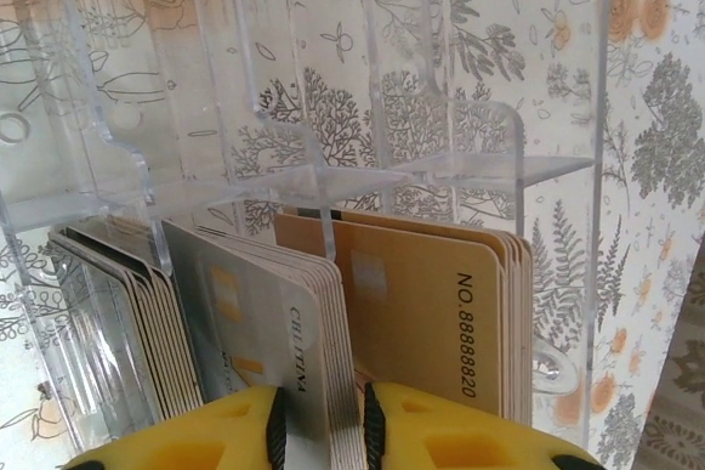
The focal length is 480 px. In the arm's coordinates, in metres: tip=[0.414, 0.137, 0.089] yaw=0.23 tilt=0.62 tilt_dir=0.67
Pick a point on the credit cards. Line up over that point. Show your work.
Credit cards: pixel (293, 335)
Going straight down, the gripper lands at: (326, 406)
Gap right in the picture ≈ -0.007 m
Gap up in the picture ≈ 0.017 m
Picture right, in the arm's axes = (cos(yaw), sin(yaw)) = (cos(0.23), sin(0.23)) = (0.974, 0.228)
Picture up, in the arm's axes = (-sin(yaw), cos(yaw)) = (-0.228, 0.974)
Move = gap right × picture right + gap up × picture up = -0.007 × (0.974, 0.228) + 0.017 × (-0.228, 0.974) = (-0.011, 0.015) m
New position = tip + move = (0.414, 0.137) + (-0.011, 0.015) = (0.403, 0.152) m
Distance to move = √((-0.011)² + 0.015²) = 0.019 m
Lined up already (within 0.02 m)? 0.019 < 0.02, so yes
